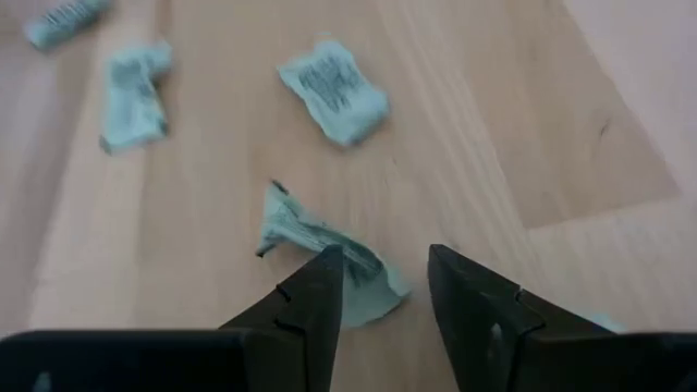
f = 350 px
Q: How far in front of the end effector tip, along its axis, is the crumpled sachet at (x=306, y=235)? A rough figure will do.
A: 1 centimeter.
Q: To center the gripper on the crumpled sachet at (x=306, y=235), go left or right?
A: Left.
